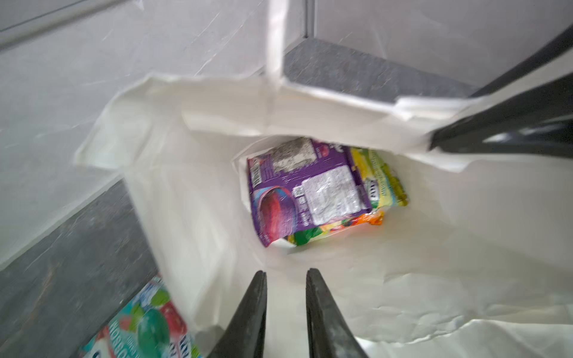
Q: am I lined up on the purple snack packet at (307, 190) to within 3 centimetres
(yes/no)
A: No
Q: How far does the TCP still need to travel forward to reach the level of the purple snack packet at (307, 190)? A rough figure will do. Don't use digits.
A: Fourteen centimetres
